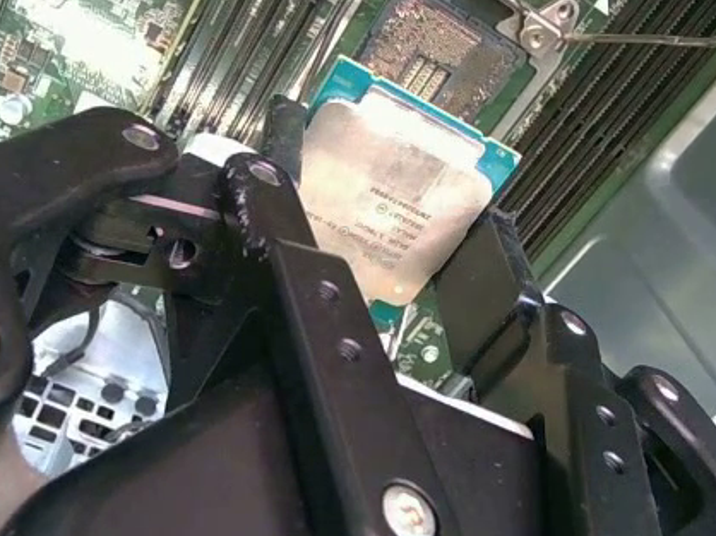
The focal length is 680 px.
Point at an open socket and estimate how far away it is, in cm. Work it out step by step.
Location: (444, 55)
Opposite edges: (380, 16), (499, 90)
Size in the image = √((499 − 380)² + (90 − 16)²) = 140 px
Physical size ≈ 5.0 cm
Distance from the camera = focal length × physical size / size in the image = 680 × 5.0 / 140 = 24.3 cm
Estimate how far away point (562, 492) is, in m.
0.079
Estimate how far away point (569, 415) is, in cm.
9.0
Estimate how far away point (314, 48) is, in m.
0.235
